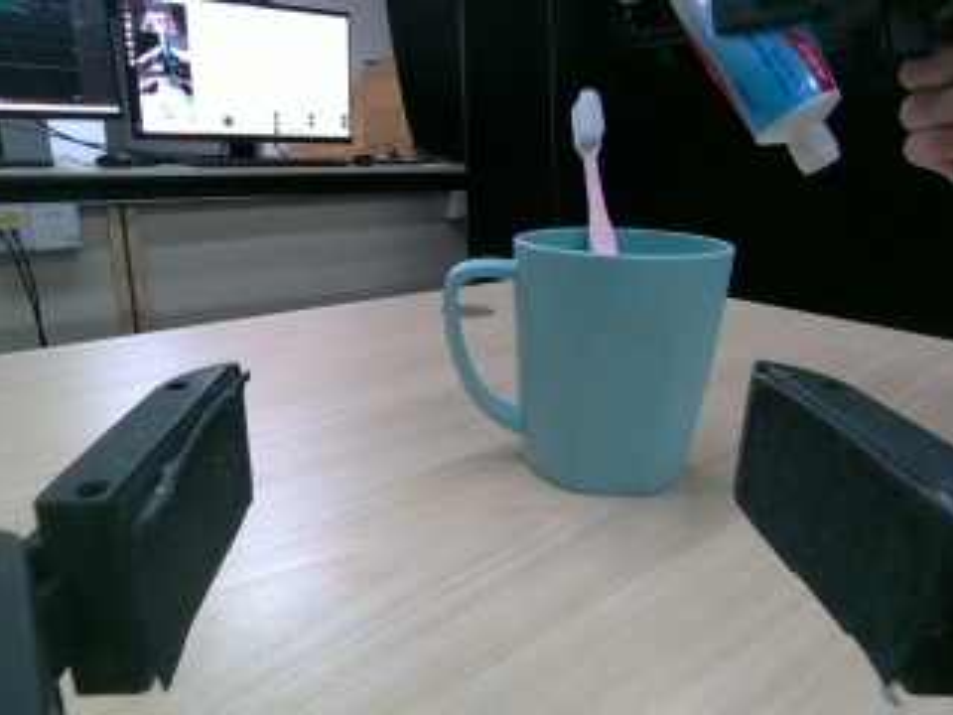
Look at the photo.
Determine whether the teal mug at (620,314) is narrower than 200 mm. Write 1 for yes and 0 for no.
1
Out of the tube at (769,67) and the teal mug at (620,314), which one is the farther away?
the tube
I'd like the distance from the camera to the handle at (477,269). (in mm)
270 mm
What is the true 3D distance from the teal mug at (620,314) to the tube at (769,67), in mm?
148 mm
